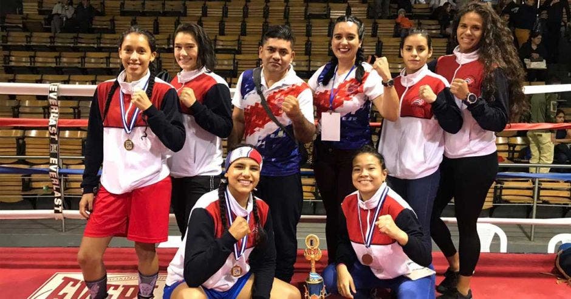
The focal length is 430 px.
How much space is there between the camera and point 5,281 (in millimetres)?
2490

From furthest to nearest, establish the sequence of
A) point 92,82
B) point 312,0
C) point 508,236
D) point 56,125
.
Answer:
point 312,0 > point 92,82 > point 508,236 > point 56,125

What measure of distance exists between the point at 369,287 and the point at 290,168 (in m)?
0.73

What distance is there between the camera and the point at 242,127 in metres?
2.18

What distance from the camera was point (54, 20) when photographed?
1038 cm

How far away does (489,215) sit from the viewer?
224 inches

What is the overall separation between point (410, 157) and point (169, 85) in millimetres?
1176

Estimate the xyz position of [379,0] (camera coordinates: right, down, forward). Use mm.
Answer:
(2335, -3696, 10812)

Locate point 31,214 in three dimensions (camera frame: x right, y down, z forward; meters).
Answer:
(-1.57, 0.40, 2.69)

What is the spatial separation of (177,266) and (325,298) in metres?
0.82

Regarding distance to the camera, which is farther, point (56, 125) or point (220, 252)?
point (56, 125)

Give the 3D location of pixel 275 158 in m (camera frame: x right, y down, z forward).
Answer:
(-0.05, 0.04, 2.07)

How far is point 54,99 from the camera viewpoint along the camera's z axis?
99.0 inches

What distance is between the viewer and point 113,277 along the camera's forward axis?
99.6 inches

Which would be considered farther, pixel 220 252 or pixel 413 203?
pixel 413 203

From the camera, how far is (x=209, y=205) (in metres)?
1.86

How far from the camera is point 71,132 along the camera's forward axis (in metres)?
6.44

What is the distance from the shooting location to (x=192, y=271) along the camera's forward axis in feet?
5.76

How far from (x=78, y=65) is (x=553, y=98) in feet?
29.1

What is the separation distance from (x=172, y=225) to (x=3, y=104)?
4485mm

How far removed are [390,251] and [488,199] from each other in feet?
13.2

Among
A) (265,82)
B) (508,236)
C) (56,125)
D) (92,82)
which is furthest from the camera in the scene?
(92,82)

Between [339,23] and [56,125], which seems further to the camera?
[56,125]
